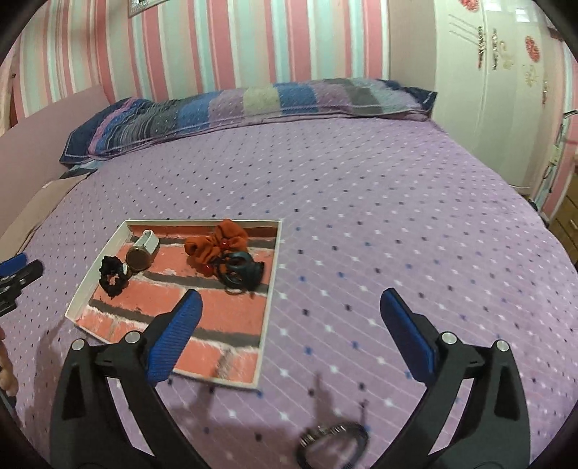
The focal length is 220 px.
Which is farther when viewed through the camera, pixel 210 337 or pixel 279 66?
pixel 279 66

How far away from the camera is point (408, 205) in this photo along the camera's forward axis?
0.399 metres

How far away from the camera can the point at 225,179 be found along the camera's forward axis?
20.53 inches

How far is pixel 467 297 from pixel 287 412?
0.922ft

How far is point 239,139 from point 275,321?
0.694 metres

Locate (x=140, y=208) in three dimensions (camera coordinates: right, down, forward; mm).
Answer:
(-366, -52, 466)

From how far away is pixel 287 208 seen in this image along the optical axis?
421 millimetres

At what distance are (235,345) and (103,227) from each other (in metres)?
0.480

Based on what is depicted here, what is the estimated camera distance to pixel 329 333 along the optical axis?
236 mm

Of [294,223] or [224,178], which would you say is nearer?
[294,223]

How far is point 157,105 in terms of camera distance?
1.167m

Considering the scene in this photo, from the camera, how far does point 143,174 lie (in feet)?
2.081

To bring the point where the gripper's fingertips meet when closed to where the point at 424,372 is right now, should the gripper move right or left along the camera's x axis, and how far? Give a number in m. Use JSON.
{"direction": "right", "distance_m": 0.048}

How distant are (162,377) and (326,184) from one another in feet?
1.516

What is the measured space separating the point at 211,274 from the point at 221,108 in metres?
0.861

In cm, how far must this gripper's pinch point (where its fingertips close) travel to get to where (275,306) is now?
15.5

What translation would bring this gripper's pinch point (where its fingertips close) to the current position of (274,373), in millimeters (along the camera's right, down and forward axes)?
(-16, 118, 75)

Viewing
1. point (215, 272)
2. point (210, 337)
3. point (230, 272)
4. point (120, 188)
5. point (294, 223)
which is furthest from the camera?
point (120, 188)

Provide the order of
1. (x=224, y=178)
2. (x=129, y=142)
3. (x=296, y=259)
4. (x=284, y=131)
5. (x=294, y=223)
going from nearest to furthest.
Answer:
(x=296, y=259)
(x=294, y=223)
(x=224, y=178)
(x=284, y=131)
(x=129, y=142)

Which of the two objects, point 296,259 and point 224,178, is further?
point 224,178

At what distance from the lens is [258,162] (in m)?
0.579

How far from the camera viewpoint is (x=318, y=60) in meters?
1.211

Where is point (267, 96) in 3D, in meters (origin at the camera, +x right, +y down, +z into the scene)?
(-0.095, -0.608, 0.882)

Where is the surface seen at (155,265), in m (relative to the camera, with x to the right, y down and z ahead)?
(-0.222, 0.060, 0.325)

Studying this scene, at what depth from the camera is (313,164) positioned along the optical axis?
546mm

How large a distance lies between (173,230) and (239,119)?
27.99 inches

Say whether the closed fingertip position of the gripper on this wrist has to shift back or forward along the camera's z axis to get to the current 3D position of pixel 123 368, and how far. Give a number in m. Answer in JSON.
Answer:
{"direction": "back", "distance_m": 0.083}
